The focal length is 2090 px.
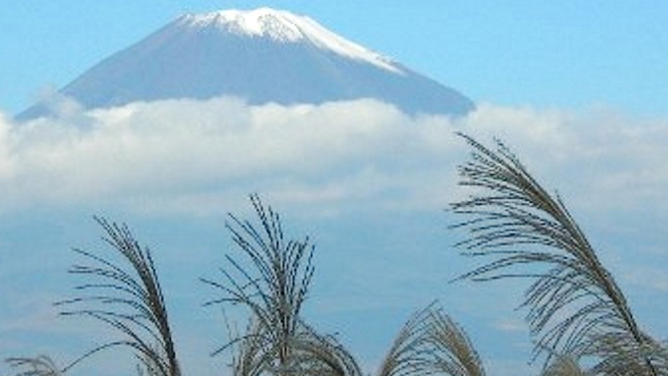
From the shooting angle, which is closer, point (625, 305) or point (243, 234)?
point (625, 305)

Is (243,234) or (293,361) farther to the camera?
(243,234)

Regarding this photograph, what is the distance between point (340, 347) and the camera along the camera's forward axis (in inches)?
226

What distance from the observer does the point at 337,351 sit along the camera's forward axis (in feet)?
18.9

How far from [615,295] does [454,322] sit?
1.99 metres

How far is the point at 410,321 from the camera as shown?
6822 mm

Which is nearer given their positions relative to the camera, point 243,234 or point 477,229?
point 477,229

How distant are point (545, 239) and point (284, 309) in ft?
4.46

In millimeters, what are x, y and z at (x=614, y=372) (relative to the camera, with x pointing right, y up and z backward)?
(736, -484, -5494)

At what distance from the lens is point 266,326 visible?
648cm

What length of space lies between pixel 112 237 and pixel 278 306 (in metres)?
0.59

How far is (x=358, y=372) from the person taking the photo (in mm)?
5758

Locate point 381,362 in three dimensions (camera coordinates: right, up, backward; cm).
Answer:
(15, -56, -672)

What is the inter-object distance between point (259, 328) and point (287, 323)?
13 cm

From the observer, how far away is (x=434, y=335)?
22.4 ft

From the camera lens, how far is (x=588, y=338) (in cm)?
546

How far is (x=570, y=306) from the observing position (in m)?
5.71

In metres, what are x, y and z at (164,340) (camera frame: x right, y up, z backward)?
(-0.49, -0.44, -6.04)

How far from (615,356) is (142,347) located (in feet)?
5.21

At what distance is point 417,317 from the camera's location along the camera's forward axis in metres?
6.84

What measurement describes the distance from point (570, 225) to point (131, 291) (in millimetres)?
1530
